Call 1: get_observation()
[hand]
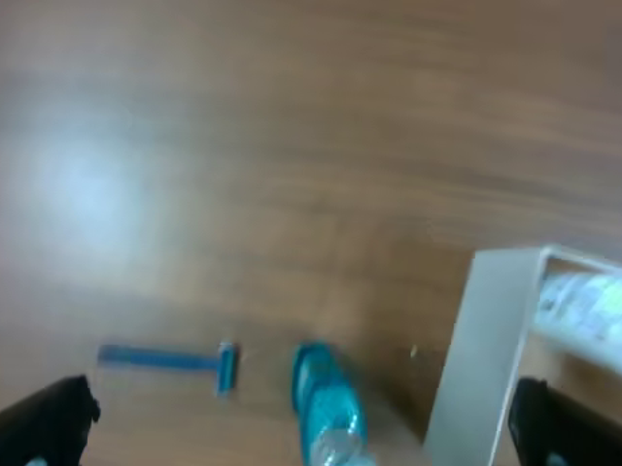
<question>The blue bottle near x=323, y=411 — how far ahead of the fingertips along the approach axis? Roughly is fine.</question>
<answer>Approx. 113 millimeters</answer>
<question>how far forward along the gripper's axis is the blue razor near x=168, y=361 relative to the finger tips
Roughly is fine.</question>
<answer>Approx. 225 millimeters</answer>
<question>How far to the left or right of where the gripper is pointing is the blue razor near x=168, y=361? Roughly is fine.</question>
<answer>Left by 117 millimeters</answer>
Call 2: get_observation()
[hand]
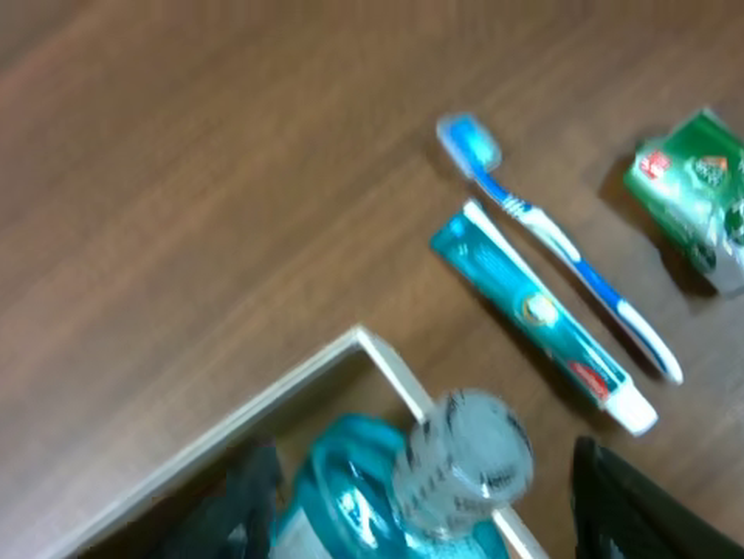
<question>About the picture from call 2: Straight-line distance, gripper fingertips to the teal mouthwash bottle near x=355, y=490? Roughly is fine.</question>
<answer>Approx. 75 millimeters</answer>
